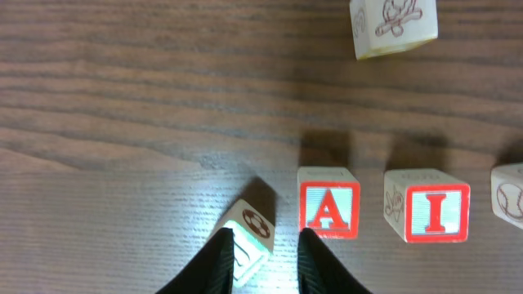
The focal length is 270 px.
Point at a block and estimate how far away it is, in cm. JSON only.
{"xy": [427, 196], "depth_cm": 12.6}
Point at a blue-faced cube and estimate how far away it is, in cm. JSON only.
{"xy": [253, 229], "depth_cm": 14.3}
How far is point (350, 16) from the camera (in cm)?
14.5
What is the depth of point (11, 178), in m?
0.179
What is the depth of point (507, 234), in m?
0.156
